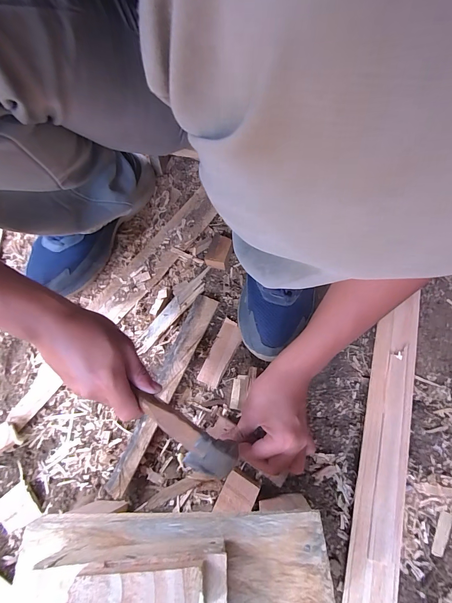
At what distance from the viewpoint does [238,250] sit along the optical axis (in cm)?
37.4

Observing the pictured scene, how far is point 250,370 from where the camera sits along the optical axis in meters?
0.423

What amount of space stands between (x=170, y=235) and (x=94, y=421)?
310mm

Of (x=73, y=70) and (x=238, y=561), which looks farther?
(x=238, y=561)

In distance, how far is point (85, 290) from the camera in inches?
19.24

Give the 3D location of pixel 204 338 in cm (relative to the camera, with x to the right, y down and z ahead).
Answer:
(-3.3, 5.6, 45.3)

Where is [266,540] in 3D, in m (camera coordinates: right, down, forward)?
(0.036, 0.209, 0.264)

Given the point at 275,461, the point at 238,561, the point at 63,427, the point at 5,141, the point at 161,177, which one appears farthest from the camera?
the point at 161,177

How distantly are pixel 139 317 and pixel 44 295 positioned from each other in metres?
0.192

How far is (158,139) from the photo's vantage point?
0.357 m

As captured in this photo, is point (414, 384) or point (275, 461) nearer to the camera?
point (275, 461)

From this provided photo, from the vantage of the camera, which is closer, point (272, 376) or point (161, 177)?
point (272, 376)

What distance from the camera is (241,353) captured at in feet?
1.469

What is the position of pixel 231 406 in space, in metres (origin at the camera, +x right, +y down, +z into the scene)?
(0.008, 0.145, 0.413)

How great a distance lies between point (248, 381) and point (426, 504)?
25.9 cm

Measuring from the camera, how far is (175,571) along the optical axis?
0.217 meters

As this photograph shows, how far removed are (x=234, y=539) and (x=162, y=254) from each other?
39.1 centimetres

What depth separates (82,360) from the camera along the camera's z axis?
293 mm

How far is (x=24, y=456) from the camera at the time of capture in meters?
0.405

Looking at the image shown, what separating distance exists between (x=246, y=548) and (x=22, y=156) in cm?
36.1

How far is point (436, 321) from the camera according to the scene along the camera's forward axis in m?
0.464

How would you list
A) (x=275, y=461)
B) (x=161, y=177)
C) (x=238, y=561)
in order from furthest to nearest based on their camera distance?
(x=161, y=177) > (x=275, y=461) > (x=238, y=561)

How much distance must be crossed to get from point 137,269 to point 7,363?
0.239 metres
